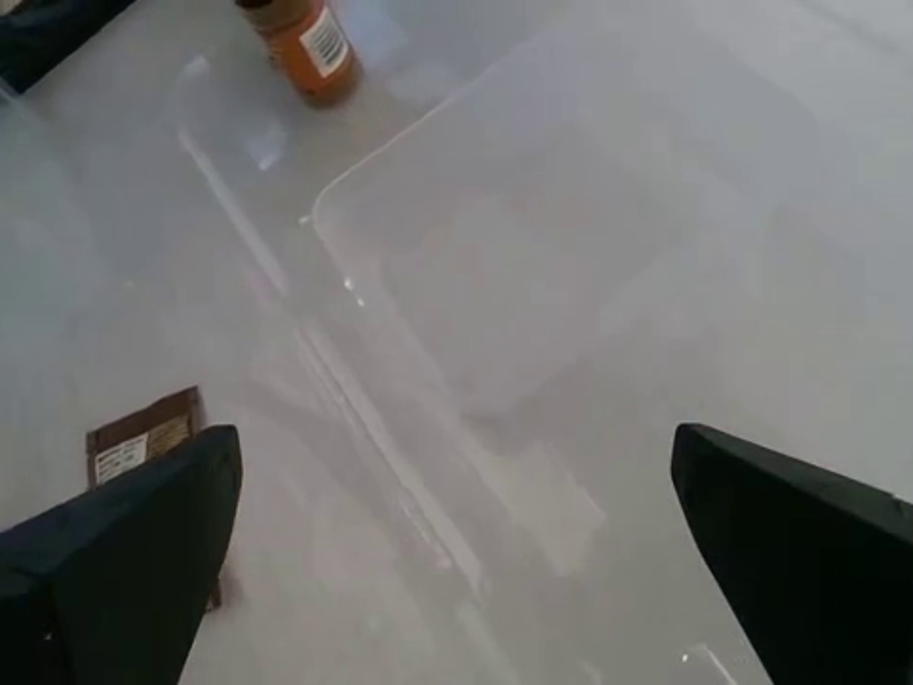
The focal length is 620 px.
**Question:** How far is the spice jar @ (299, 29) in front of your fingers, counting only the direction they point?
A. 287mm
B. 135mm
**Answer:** A

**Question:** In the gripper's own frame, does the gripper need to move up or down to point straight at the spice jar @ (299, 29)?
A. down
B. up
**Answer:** B

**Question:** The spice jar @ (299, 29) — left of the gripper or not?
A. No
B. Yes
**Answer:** B

